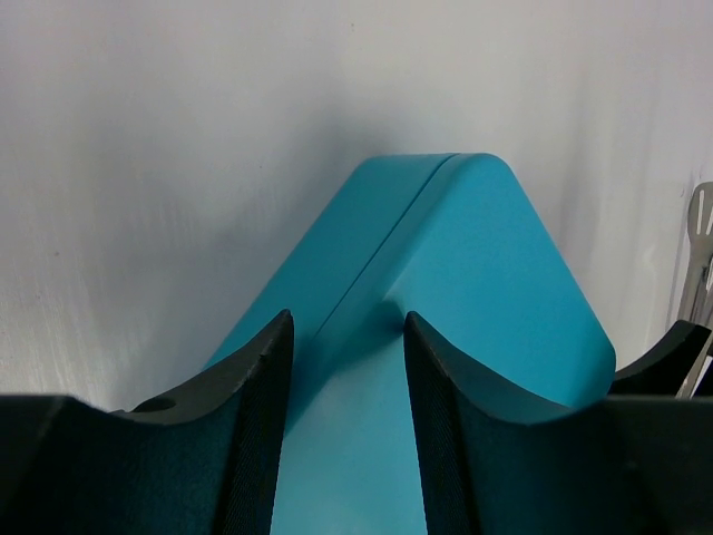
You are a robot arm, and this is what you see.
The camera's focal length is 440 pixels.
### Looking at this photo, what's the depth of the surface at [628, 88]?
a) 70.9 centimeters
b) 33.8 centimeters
b

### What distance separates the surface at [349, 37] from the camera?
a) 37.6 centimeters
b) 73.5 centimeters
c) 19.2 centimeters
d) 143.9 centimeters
c

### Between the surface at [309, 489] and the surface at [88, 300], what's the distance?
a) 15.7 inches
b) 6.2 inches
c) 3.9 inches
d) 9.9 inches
c

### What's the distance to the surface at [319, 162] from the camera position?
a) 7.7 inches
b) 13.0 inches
a

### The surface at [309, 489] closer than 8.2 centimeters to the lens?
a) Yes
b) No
b

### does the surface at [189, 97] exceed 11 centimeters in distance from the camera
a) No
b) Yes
b

